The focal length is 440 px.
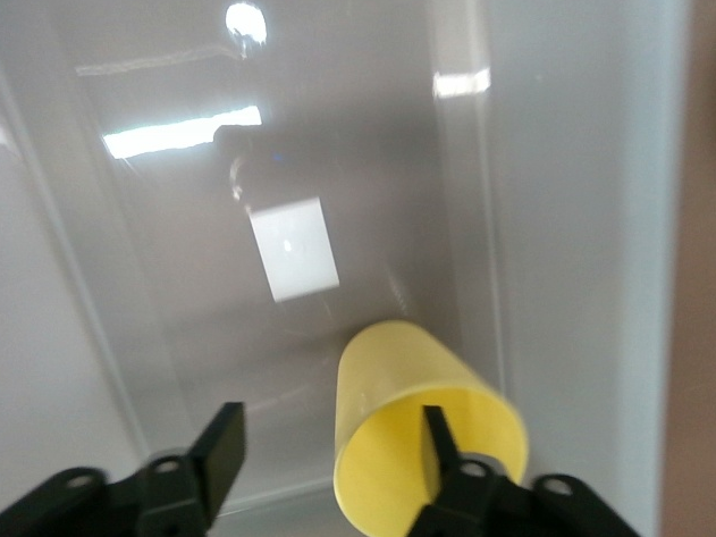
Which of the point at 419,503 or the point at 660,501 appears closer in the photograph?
the point at 419,503

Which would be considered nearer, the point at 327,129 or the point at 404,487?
the point at 404,487

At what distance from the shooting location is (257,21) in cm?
19.2

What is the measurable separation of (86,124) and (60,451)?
164 millimetres

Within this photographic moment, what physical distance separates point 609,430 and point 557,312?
0.319ft

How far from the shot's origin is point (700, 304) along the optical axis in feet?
0.871

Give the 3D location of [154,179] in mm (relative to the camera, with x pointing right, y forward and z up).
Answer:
(-93, 203, 41)

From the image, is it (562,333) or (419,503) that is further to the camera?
(562,333)

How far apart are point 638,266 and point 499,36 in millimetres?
151

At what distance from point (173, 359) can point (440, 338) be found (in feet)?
0.470

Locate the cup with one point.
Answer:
(409, 394)

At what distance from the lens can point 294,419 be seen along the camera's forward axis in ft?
0.806

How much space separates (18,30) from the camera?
181mm

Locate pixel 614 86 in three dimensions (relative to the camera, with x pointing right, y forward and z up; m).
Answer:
(0.131, 0.222, 0.092)

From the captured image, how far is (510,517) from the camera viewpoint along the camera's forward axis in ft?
0.333

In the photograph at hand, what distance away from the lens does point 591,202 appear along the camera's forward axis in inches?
9.33

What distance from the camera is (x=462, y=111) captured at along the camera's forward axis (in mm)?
215

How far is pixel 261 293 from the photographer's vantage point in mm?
224
